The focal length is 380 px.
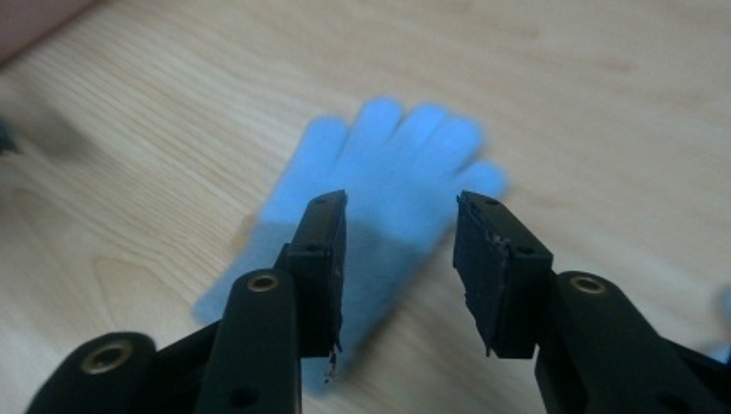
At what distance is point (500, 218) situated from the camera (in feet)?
0.287

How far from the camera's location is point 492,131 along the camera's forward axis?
0.578ft

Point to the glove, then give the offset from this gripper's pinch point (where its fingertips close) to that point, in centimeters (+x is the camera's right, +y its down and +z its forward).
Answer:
[388, 181], offset (0.1, -1.7, 4.4)

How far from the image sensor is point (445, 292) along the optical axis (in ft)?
0.474

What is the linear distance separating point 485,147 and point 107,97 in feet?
0.639

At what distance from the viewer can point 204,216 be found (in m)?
0.163

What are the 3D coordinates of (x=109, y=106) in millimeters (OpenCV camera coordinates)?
(-133, -52, 193)

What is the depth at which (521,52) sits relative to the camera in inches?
7.78

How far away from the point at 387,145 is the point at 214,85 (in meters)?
0.101

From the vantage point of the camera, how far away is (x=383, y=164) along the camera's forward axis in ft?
0.528

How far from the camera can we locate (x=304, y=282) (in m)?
0.076

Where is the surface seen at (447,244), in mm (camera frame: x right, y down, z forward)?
(33, 15, 152)

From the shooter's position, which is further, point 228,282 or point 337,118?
point 337,118

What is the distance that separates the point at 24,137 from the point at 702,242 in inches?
12.27

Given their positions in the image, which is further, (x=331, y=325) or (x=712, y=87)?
(x=712, y=87)

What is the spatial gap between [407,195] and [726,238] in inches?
5.06

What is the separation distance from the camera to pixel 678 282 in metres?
0.142

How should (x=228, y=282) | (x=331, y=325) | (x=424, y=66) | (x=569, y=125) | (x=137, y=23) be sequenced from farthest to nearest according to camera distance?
(x=137, y=23), (x=424, y=66), (x=569, y=125), (x=228, y=282), (x=331, y=325)
